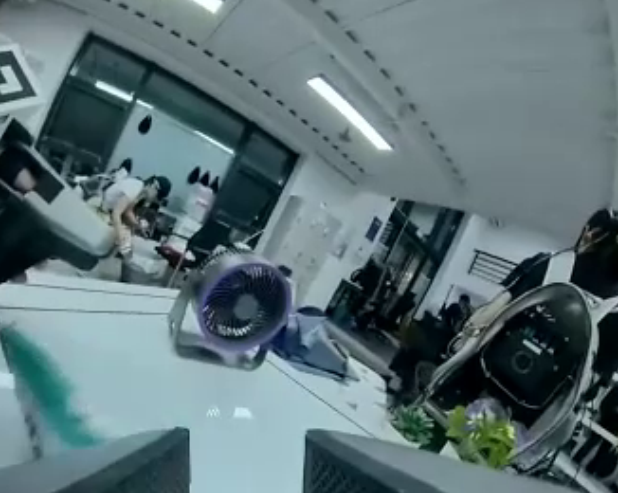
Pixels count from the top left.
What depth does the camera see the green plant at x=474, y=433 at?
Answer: 34cm.
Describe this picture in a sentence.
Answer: A tilted view of a workshop or office shows a white tabletop with a round appliance on it, leafy greenery to the right, and people in the background.
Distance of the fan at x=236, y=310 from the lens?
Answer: 40cm.
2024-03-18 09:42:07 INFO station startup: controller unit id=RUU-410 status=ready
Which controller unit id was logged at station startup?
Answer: RUU-410
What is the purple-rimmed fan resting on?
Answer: The fan is on the white table.
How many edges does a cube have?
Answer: A cube has twelve edges.
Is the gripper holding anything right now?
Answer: No, nothing visible.
